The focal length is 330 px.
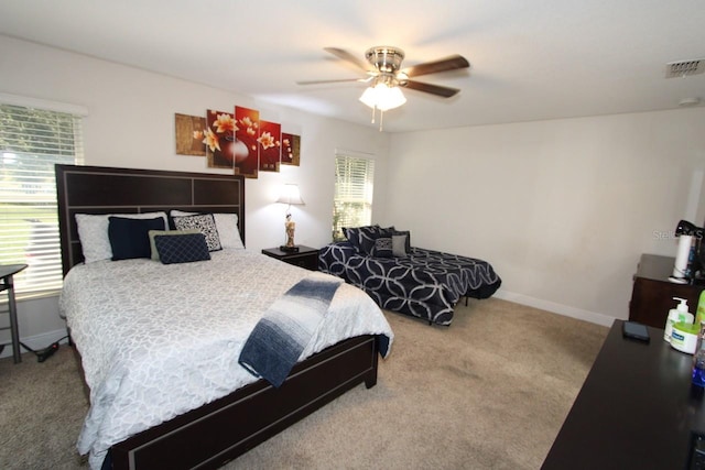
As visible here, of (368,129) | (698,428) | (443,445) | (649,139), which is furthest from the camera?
(368,129)

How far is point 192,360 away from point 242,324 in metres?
0.30

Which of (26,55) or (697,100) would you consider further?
(697,100)

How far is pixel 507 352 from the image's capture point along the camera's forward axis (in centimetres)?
319

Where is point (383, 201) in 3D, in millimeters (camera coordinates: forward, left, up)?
(5957, -560, 590)

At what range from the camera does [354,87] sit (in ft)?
10.6

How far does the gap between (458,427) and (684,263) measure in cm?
207

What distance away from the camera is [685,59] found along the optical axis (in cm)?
222

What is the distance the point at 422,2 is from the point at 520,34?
0.70 meters

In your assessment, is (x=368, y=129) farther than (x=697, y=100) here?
Yes

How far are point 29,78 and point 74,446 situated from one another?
2.67 meters

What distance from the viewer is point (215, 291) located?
221 cm

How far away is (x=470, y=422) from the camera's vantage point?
7.27ft

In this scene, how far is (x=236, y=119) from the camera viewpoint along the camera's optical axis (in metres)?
3.78

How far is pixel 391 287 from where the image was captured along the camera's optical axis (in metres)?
3.93

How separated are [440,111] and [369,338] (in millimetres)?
2905

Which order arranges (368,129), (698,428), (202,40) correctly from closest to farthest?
(698,428), (202,40), (368,129)

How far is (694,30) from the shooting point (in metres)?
1.85

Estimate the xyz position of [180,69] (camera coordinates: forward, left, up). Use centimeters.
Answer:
(306, 158, 151)

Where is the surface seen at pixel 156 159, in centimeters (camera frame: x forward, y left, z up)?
(330, 193, 75)

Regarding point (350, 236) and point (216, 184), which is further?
point (350, 236)

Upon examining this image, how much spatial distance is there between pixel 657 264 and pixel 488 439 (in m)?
2.43

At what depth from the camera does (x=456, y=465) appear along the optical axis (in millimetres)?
1865
